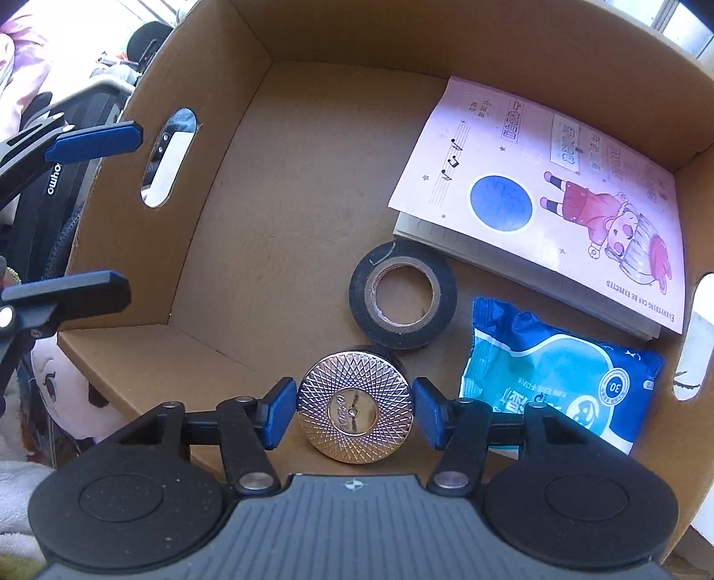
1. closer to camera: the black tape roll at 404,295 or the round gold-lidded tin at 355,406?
The round gold-lidded tin.
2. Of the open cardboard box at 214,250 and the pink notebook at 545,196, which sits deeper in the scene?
The open cardboard box.
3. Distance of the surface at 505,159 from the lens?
6 inches.
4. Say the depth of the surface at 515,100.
7 inches.
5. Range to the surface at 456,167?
6 inches.
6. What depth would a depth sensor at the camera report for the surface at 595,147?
6 inches.
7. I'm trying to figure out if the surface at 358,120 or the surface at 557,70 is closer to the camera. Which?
The surface at 557,70.
